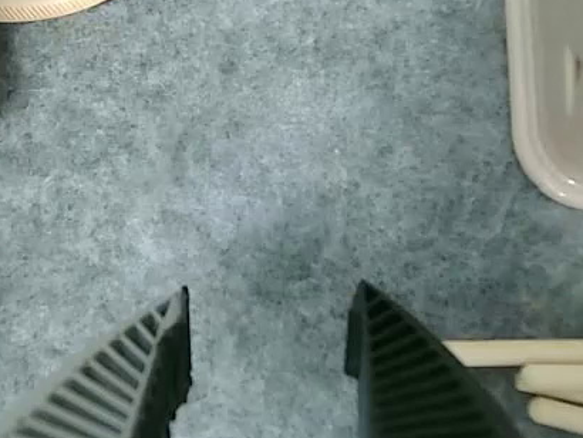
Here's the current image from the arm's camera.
Input: Estimate how far from the lens pixel <410, 87> is. A rough figure will do.
Output: 157 mm
Input: How far away does pixel <551, 262> sit from the point where this was shot? A rough figure will do.
Output: 157 mm
Input: How far away from the viewer does pixel <211, 239> sit? A rough figure will do.
Output: 158 mm
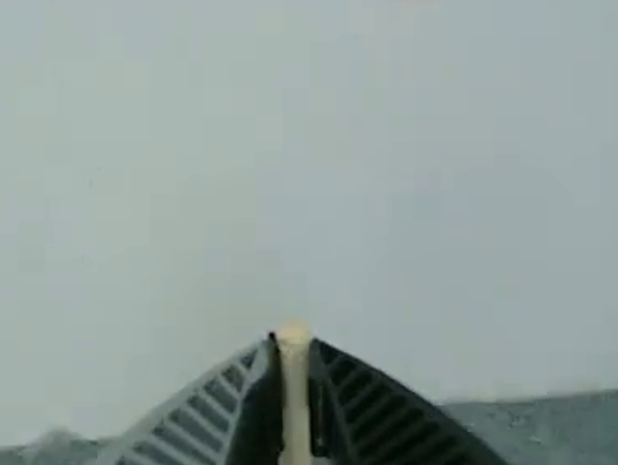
Input: Estimate how far from the lens pixel <137, 17> is. A rough figure will do.
Output: 364 mm
Input: How far away does pixel <35, 252> sit from the point where this was shot? A rough figure will do.
Output: 437 mm
Input: How far away from the viewer does pixel <435, 282> sit? A rough figure will do.
Output: 520 mm
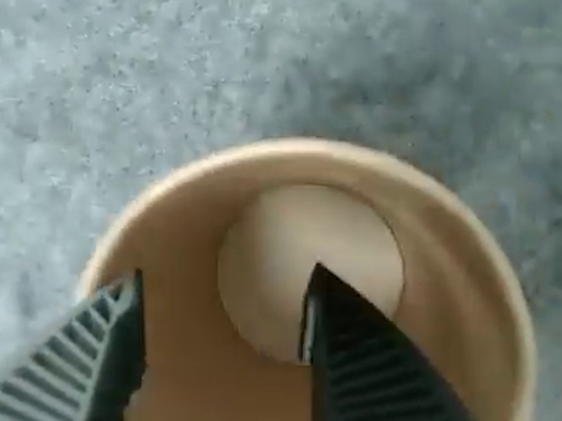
Input: Estimate how far from the lens pixel <280, 60> is. A rough figure will do.
Output: 178 mm
Input: How far away does pixel <513, 219> sit from the point where this was shot? A rough figure will do.
Output: 183 mm
Input: How far away from the viewer does pixel <339, 61> sit? A rough figure will do.
Output: 179 mm
